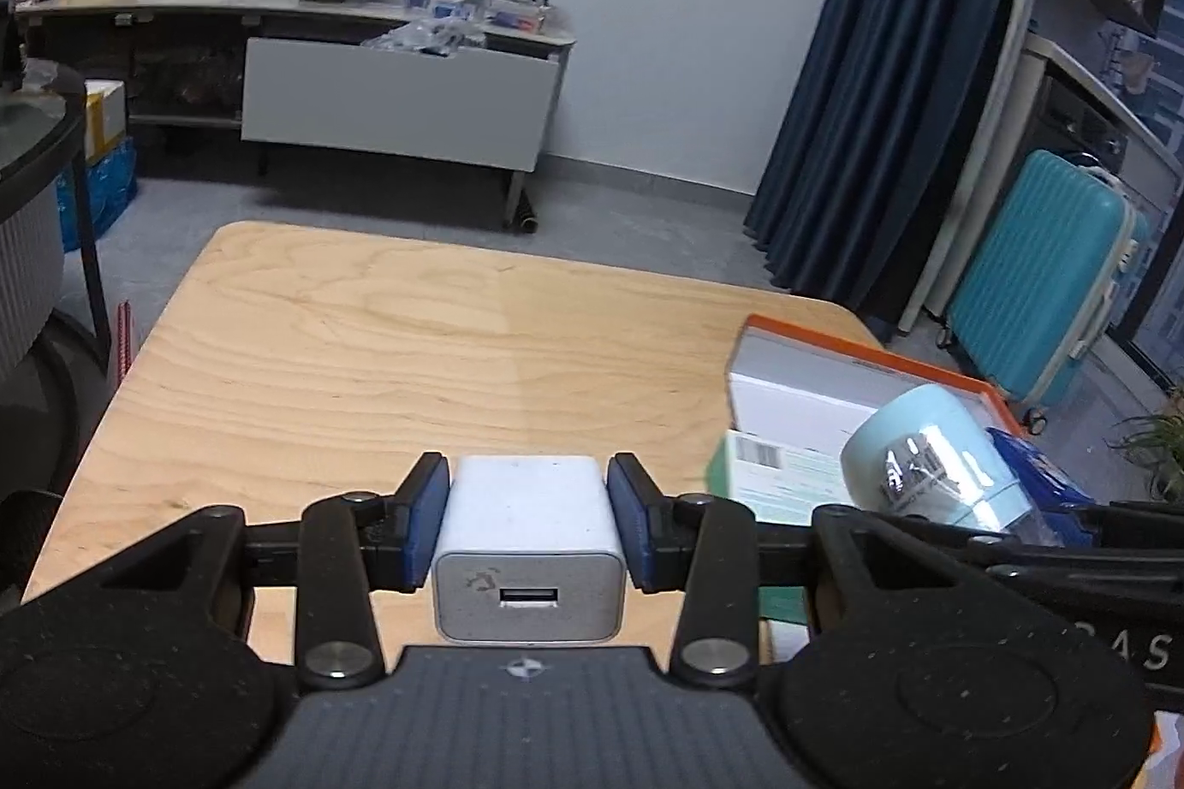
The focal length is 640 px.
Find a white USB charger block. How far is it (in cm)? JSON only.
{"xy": [529, 542], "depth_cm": 10.8}
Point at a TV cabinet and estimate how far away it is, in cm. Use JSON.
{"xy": [396, 115], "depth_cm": 113.2}
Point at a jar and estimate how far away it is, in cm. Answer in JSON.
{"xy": [931, 462], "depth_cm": 13.7}
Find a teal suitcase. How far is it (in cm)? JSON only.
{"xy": [1042, 277], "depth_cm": 108.8}
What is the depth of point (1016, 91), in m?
1.263
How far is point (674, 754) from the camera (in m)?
0.046
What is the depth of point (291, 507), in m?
0.263
